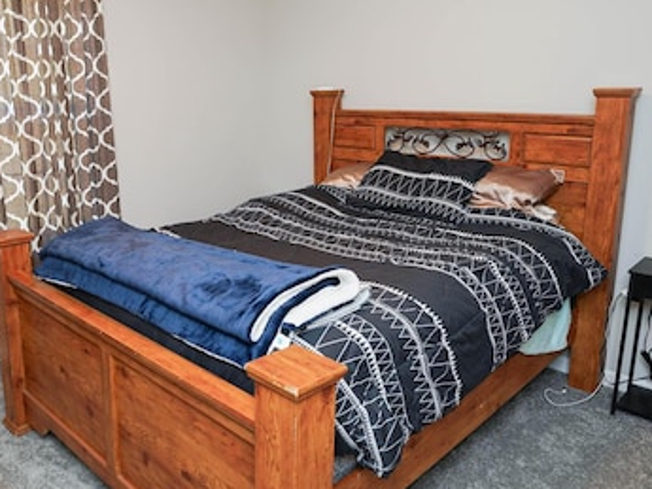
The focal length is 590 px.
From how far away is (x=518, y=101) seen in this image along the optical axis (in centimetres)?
313

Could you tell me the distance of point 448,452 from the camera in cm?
224

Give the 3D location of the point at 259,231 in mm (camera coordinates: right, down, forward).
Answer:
(-313, -63, 2711)

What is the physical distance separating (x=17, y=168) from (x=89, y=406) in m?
1.57

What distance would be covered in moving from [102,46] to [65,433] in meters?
2.12

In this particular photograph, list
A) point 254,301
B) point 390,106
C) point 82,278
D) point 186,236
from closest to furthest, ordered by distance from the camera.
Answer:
point 254,301
point 82,278
point 186,236
point 390,106

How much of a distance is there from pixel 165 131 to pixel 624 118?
2.54 metres

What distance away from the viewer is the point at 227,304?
158cm

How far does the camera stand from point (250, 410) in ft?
4.55

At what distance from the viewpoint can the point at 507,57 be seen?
313cm

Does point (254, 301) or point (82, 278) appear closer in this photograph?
point (254, 301)

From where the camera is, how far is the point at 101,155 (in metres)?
3.30

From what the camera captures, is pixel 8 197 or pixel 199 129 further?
pixel 199 129

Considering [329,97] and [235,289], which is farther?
[329,97]

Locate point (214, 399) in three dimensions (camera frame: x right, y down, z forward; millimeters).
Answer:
(-276, 376, 1436)

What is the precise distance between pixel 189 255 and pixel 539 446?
5.40ft

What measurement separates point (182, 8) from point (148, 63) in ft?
1.47

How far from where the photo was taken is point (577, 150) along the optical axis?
9.56 feet

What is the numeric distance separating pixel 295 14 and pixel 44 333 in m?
2.80

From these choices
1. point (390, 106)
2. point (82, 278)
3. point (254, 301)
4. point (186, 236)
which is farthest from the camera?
point (390, 106)

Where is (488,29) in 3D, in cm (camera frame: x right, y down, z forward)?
(84, -114, 316)

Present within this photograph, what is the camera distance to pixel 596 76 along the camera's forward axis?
287 cm

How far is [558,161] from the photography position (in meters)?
2.99
